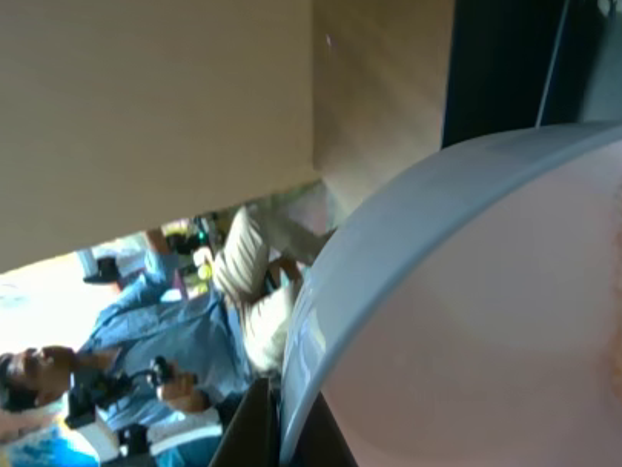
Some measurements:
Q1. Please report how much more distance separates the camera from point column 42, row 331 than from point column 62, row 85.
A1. 250.6 cm

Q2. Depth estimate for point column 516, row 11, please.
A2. 18.0 cm

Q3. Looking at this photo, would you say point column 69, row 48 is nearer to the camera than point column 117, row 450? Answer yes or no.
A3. yes

